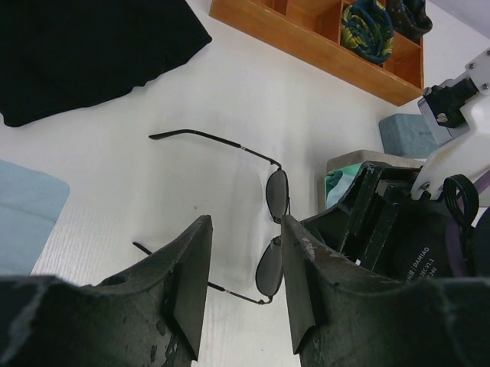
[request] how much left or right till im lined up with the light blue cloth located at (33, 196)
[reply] Roughly 18.9 cm left for the light blue cloth located at (33, 196).
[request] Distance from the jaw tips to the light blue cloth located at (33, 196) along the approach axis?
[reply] The light blue cloth located at (33, 196): 7.9 cm.
